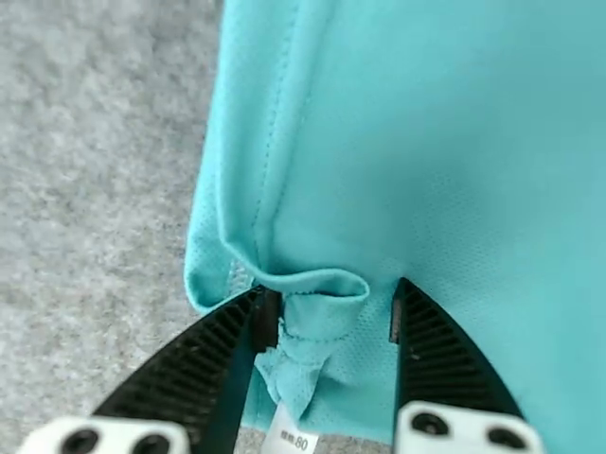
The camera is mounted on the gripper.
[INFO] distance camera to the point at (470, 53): 9.0 centimeters
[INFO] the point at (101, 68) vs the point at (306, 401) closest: the point at (101, 68)
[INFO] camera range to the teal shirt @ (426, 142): 10.0 centimeters
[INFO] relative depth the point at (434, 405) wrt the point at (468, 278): -4.0 centimeters
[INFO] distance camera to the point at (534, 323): 12.4 centimeters
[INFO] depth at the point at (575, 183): 10.3 centimeters
